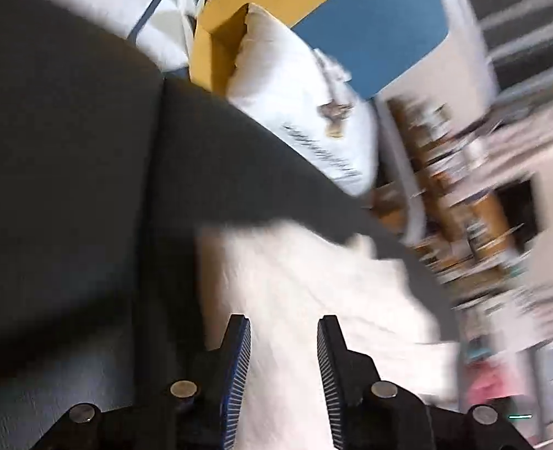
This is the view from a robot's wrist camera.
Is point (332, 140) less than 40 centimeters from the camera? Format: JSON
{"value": false}
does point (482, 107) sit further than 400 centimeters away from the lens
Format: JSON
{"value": false}
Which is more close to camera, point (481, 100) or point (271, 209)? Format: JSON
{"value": "point (271, 209)"}
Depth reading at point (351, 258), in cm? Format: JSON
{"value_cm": 30.9}
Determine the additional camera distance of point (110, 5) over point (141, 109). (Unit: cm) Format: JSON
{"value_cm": 14.2}
